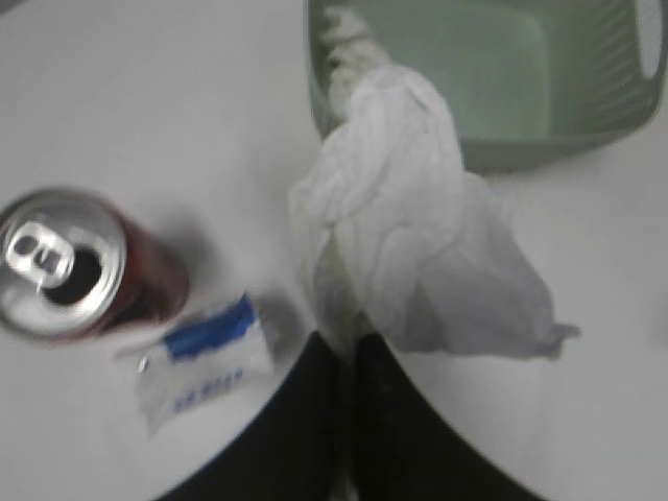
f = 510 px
How much farther from the camera is point (15, 347) than point (253, 364)? Around 6.8 cm deeper.
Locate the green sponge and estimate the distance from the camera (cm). I'd need a view that shows the green sponge, and this one doesn't.
Locate the basket with one point. (491, 145)
which one closer to camera, point (655, 175) or point (129, 207)? Point (129, 207) is closer.
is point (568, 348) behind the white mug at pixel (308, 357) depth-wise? The camera can't see the white mug from here.
